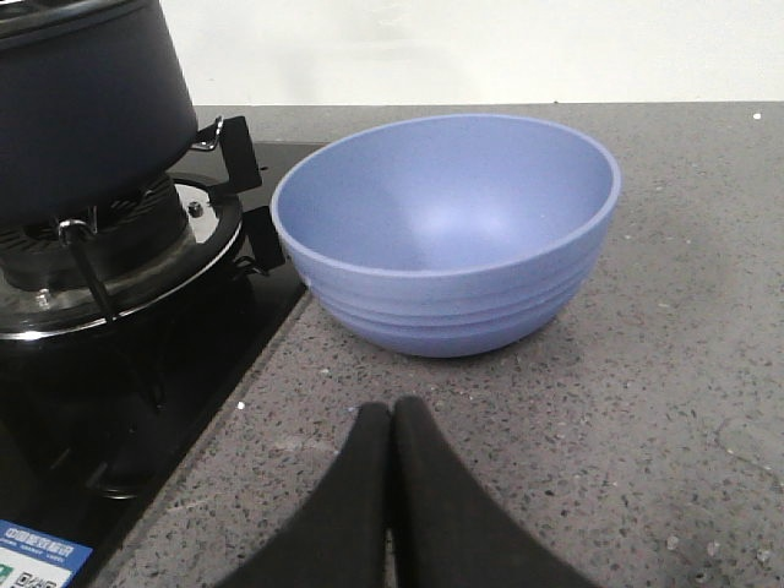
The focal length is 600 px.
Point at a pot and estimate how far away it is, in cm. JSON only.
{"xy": [96, 109], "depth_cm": 27.8}
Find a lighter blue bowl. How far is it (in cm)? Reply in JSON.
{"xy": [442, 233], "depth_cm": 33.0}
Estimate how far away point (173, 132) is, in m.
0.320
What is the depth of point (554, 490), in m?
0.212
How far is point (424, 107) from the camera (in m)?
0.546
